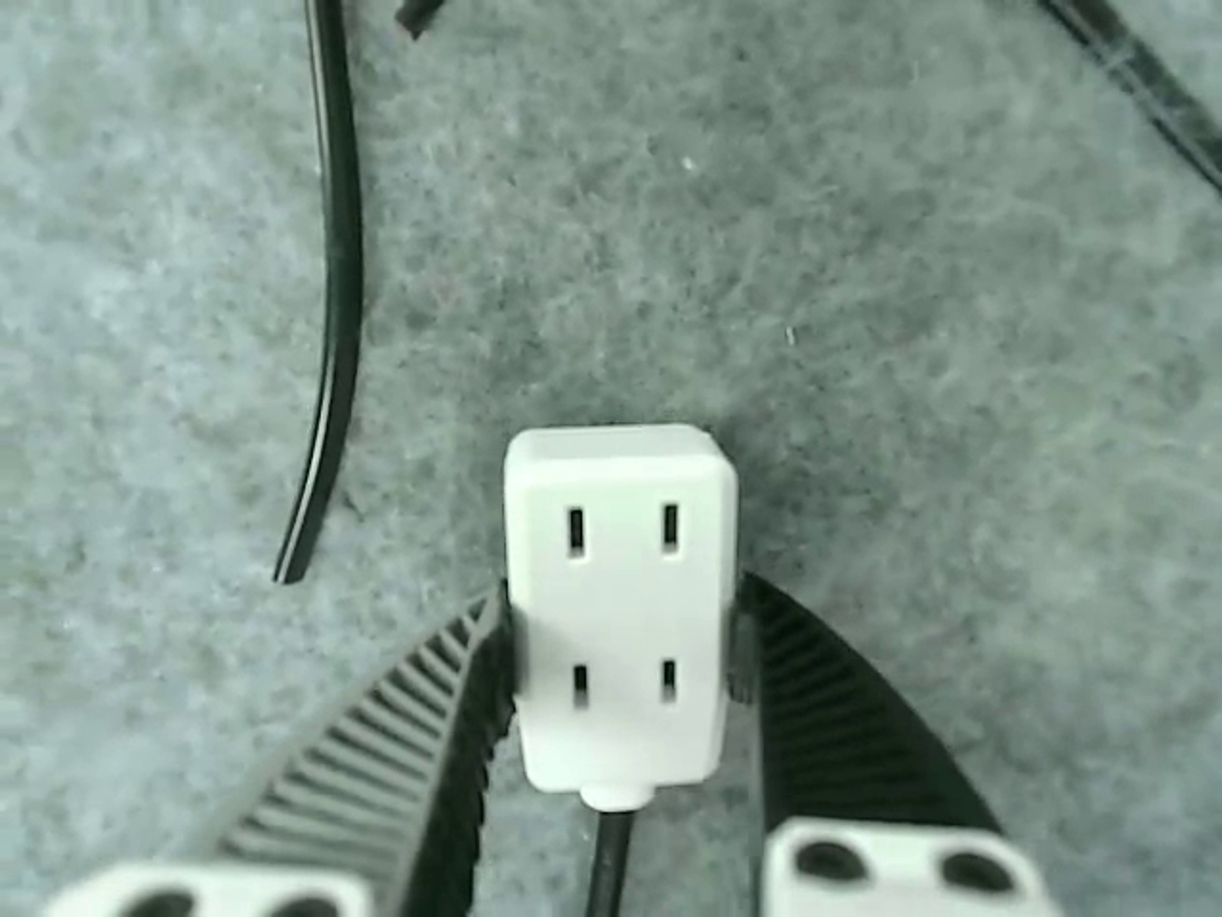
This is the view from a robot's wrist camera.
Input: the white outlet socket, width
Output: Around 2.6 cm across.
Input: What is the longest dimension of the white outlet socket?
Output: Roughly 5.1 cm at its longest.
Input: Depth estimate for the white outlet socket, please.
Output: I'd say 10.4 cm.
